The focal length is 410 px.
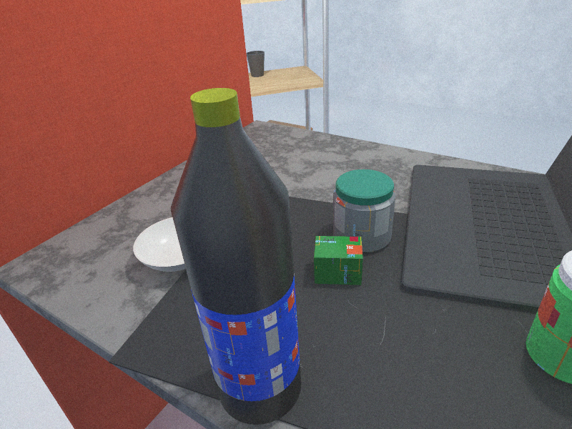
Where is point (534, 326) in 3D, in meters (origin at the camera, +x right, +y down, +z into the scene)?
(0.261, 0.118, 0.431)

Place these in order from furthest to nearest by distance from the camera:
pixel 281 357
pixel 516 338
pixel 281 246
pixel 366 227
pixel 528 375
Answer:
pixel 366 227 > pixel 516 338 > pixel 528 375 > pixel 281 357 > pixel 281 246

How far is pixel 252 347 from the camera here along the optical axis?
1.105 ft

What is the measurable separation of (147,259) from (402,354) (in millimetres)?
374

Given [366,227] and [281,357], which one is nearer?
[281,357]

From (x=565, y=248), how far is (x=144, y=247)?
60.3 cm

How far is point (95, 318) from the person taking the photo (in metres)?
0.534

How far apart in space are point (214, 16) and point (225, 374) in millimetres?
788

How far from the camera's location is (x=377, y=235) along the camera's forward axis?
0.584 metres

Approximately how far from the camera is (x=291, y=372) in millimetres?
385

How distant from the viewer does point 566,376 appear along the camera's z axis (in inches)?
16.05

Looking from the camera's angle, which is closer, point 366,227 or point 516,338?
point 516,338

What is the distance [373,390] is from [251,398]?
13.2cm

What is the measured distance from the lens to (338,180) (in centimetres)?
59.2

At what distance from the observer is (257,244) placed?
283 millimetres

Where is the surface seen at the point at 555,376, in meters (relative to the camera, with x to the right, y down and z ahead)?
(0.273, 0.164, 0.416)

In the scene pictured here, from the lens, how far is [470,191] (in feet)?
2.312

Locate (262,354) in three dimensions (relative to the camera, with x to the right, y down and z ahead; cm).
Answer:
(-2.0, 11.7, 34.4)

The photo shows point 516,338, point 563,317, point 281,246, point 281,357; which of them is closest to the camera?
point 281,246

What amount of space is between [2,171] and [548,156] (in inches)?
93.64

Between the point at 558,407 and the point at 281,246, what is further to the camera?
the point at 558,407

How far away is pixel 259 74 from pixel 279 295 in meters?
1.393

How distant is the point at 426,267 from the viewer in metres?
0.555
